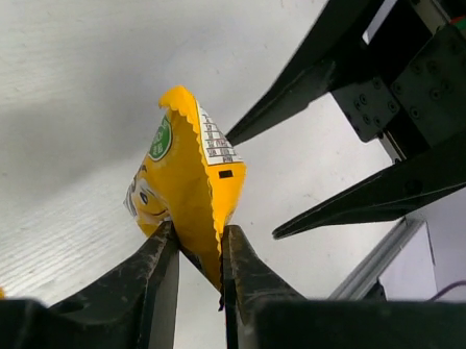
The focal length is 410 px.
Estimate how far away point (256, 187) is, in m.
0.440
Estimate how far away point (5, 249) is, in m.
0.271
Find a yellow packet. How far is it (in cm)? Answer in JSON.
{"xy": [187, 183], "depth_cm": 12.6}
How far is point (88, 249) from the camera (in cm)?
31.0
